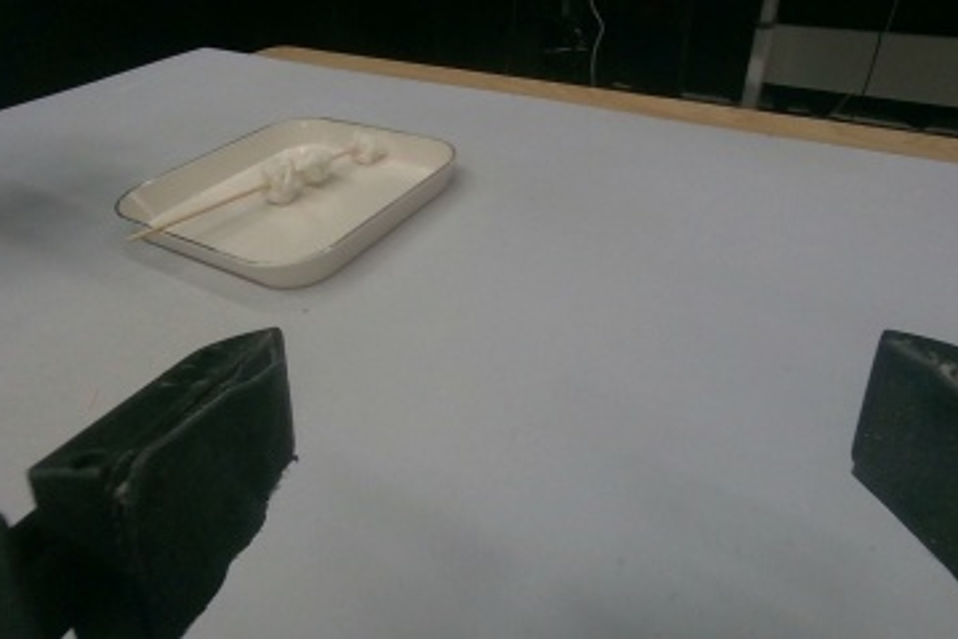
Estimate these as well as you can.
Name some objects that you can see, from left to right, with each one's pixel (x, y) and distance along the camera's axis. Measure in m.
- white skewered food stick: [283, 179], 0.343 m
- white rectangular tray: [299, 243], 0.304 m

